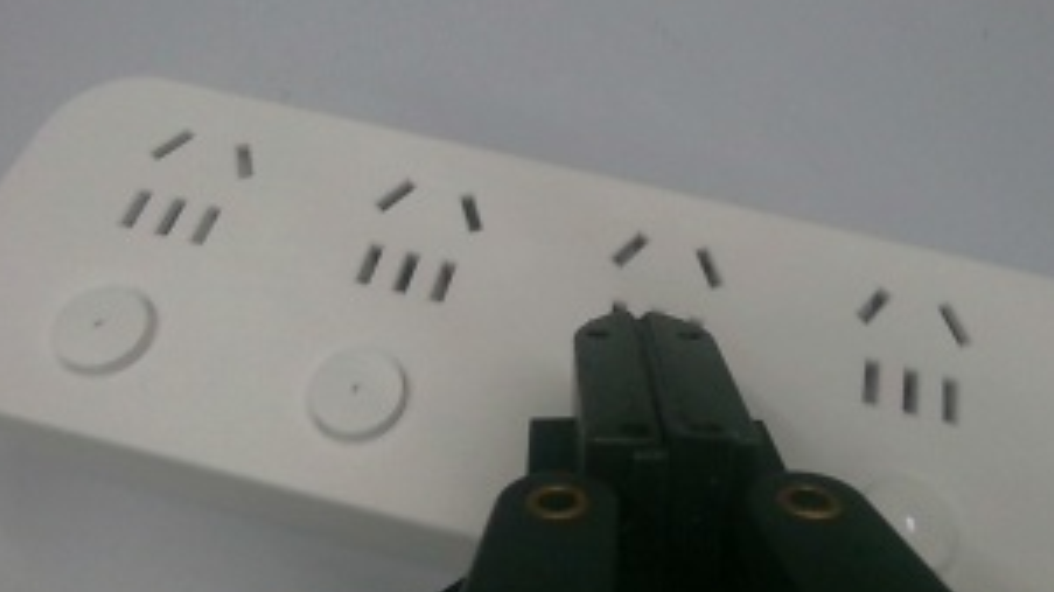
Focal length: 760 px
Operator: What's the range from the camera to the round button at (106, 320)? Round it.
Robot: 12cm
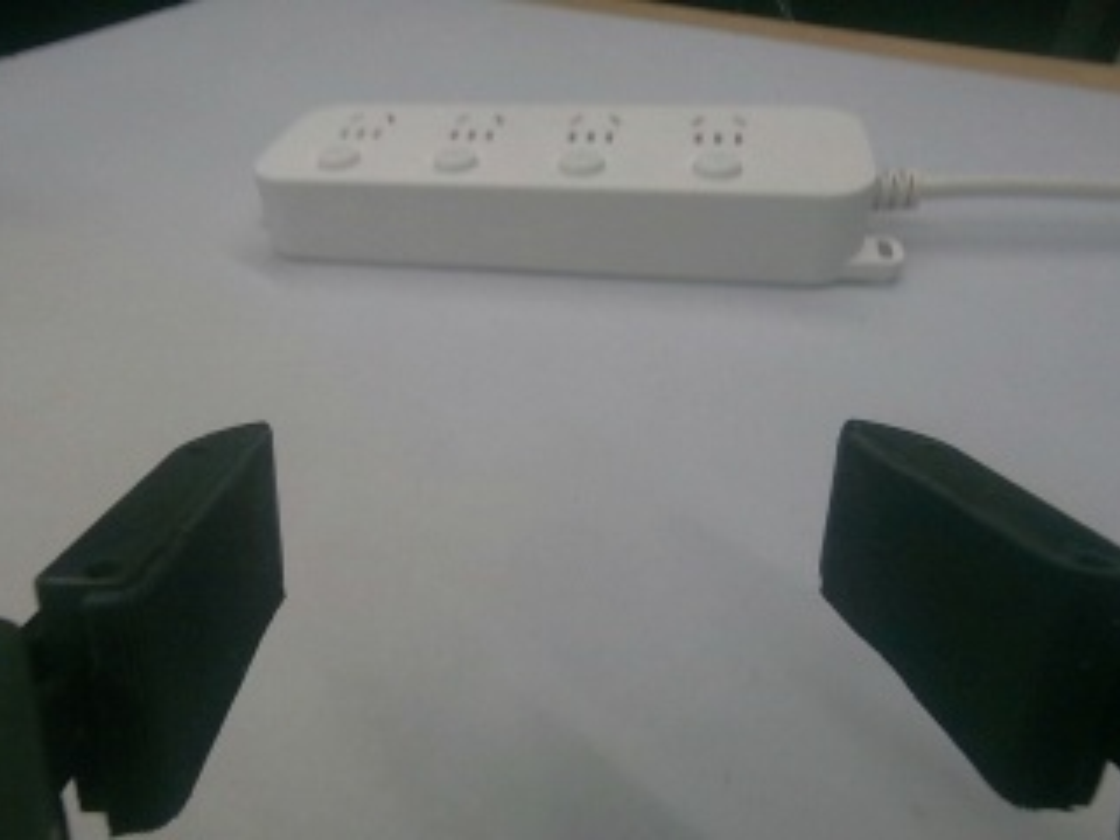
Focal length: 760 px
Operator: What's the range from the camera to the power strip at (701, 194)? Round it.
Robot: 22cm
